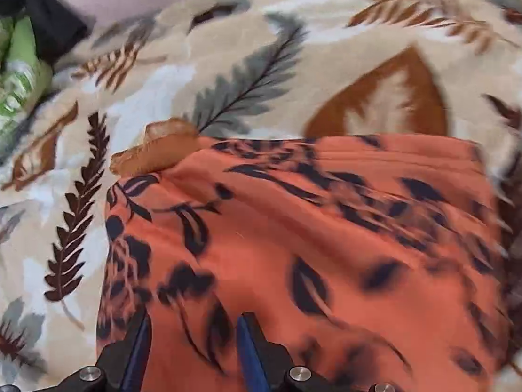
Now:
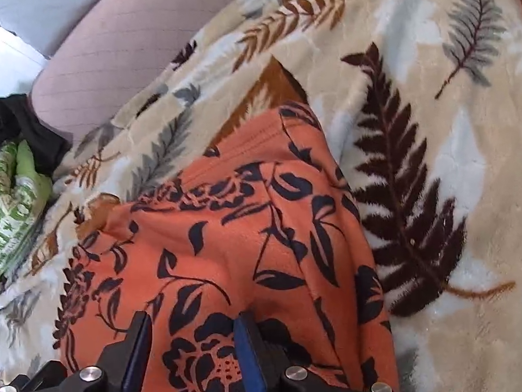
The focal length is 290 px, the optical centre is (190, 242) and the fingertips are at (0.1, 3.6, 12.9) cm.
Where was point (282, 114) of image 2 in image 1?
[467, 150]
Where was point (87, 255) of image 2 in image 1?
[129, 204]
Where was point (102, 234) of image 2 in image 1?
[162, 181]
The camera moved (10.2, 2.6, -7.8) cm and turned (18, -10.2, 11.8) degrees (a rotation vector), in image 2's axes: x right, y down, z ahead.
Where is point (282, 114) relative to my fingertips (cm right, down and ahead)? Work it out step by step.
Match in image 1: (467, 150)
Lens distortion: too large to triangulate
Depth by eye ≈ 16.3 cm
Right of the camera ≈ 5.8 cm
Down from the camera ≈ -8.1 cm
From the fingertips = (right, down, depth) - fingertips = (5.8, -8.1, 16.3) - (0.1, 3.6, 12.9) = (5.7, -11.7, 3.4) cm
Between the fingers? no
